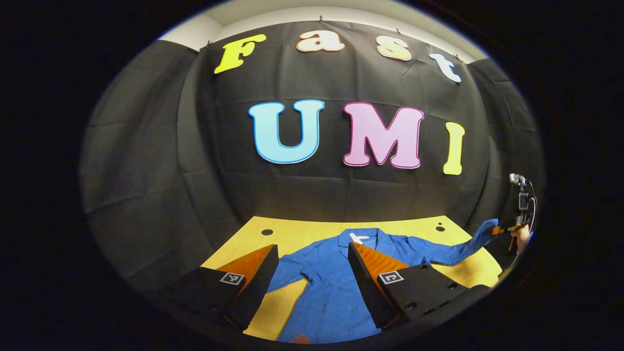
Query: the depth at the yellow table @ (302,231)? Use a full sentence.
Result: The range from the camera to the yellow table @ (302,231) is 687 millimetres.
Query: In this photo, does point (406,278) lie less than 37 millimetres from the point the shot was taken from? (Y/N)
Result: N
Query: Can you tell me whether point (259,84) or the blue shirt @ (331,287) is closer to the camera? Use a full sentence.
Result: Between point (259,84) and the blue shirt @ (331,287), the one more in the foreground is the blue shirt @ (331,287).
